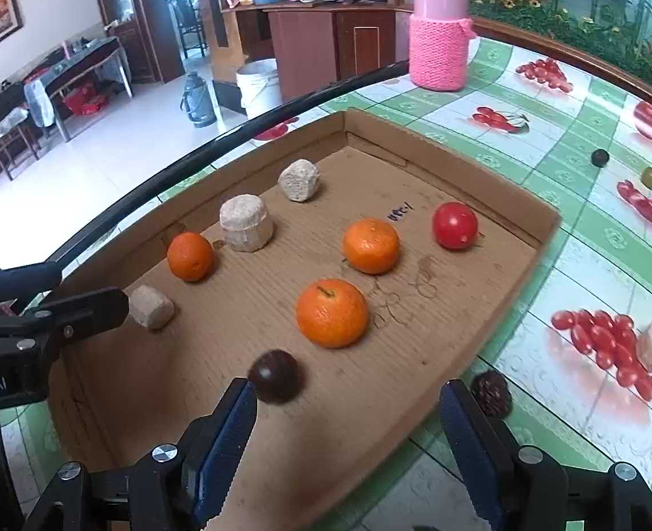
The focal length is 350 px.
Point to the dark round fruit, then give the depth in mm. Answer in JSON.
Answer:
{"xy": [276, 376], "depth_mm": 151}

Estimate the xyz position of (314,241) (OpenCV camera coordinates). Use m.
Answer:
(-0.008, -0.016, 0.230)

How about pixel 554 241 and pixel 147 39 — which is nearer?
pixel 554 241

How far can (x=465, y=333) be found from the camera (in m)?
0.178

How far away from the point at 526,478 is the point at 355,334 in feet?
0.368

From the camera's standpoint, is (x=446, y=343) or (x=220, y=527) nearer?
(x=220, y=527)

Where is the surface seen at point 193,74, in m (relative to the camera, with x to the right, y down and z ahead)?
(-0.832, -1.198, 1.838)

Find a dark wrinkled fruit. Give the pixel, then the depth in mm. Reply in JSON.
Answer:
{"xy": [491, 393], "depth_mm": 143}

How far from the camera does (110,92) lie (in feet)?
9.888

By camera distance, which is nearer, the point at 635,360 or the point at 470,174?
the point at 635,360

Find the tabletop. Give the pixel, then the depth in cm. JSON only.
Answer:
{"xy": [598, 442], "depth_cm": 12.6}

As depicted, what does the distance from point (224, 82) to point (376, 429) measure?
240.8 cm

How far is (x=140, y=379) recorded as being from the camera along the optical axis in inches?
6.93

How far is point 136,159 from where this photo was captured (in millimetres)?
1913

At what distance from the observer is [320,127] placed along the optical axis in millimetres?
283

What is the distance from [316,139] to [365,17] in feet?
4.039

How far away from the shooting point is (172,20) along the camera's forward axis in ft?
8.916

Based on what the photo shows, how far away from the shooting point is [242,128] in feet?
1.117

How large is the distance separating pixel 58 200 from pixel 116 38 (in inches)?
72.57

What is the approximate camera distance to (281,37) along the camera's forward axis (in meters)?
1.377

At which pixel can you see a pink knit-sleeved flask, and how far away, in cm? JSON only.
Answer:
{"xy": [440, 36], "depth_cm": 33.5}
